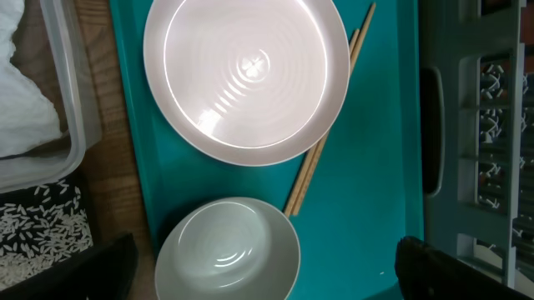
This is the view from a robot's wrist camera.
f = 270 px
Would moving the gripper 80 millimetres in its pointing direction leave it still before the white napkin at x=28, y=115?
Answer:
Yep
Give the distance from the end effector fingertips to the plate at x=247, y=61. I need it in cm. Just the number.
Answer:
20
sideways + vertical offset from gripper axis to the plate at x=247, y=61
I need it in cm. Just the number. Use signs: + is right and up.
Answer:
-2, 4
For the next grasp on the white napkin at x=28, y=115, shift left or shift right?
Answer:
left
